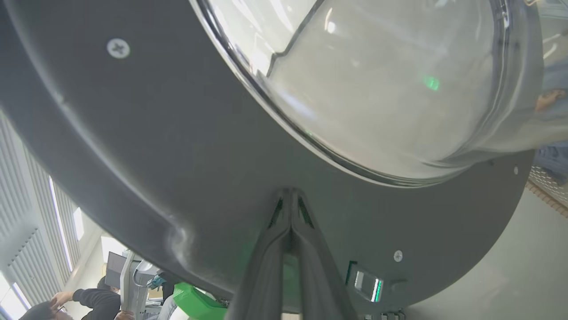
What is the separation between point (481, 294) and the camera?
1.281 ft

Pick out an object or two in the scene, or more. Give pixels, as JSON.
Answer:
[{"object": "person", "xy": [89, 302]}]

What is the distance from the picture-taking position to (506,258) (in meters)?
0.377

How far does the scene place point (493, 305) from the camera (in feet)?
1.213

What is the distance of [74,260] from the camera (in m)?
2.948

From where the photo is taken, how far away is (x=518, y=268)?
0.358 m

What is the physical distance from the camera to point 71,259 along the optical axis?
2.899 meters
